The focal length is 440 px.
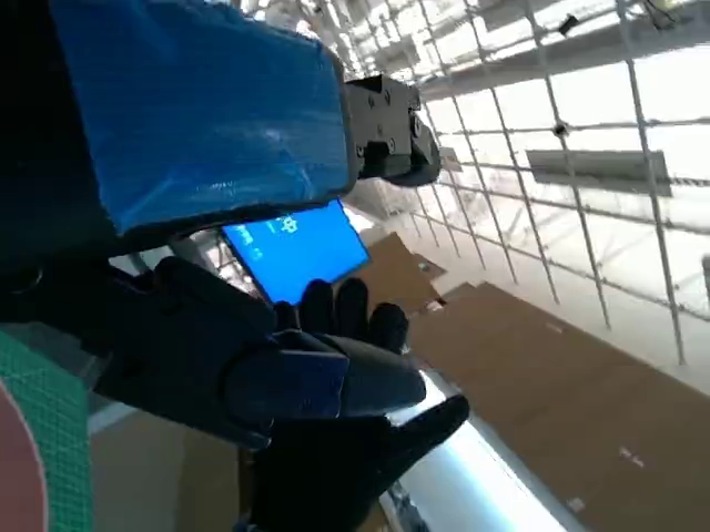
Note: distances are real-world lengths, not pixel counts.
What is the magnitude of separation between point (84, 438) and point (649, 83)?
283.1 centimetres

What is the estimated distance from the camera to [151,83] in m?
0.055

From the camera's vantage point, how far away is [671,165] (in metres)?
2.414

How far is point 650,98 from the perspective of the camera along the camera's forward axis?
7.559 feet

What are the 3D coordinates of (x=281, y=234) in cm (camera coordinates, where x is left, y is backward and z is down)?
(21.7, -130.8, -10.3)

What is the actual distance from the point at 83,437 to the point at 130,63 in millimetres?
546

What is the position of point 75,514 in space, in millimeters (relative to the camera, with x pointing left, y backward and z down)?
(259, -403, 230)

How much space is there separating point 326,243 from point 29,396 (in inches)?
38.65

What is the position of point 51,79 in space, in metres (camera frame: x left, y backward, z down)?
(0.034, -0.049, -0.022)

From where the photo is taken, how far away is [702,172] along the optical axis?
2.281 meters

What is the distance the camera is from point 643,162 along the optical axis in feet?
8.448

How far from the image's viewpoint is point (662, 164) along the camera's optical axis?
2458 millimetres

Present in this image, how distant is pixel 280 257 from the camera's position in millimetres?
1321

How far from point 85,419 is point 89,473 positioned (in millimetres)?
69

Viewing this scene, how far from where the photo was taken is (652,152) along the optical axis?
247.4 centimetres

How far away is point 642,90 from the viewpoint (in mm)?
2318
